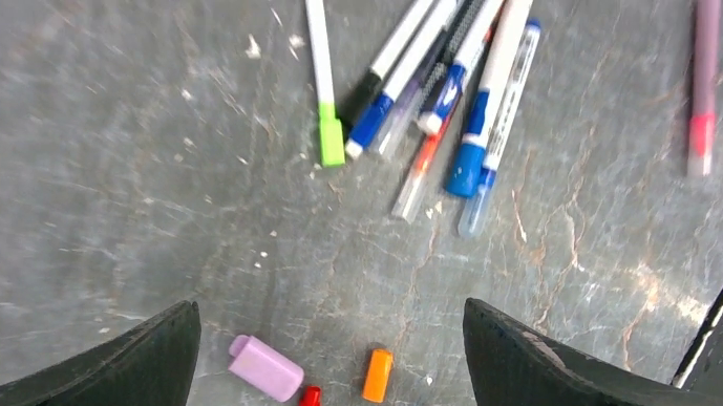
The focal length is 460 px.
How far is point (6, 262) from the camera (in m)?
0.251
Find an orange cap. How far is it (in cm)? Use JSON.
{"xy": [377, 374], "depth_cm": 27.5}
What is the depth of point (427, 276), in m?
0.283
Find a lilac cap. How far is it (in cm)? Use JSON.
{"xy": [267, 367], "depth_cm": 25.8}
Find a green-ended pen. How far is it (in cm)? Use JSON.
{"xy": [324, 85], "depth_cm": 25.6}
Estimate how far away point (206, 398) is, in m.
0.273
